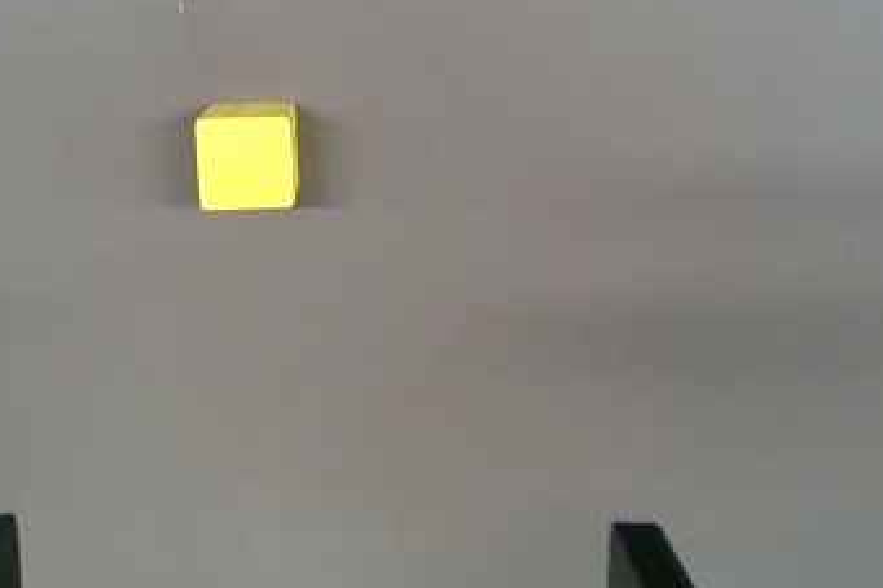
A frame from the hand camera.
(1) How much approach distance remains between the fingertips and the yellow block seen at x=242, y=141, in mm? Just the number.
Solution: 359
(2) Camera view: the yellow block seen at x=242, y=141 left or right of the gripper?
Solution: left
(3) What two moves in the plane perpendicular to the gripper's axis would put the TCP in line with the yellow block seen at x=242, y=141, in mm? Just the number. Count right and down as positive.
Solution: [-62, -40]
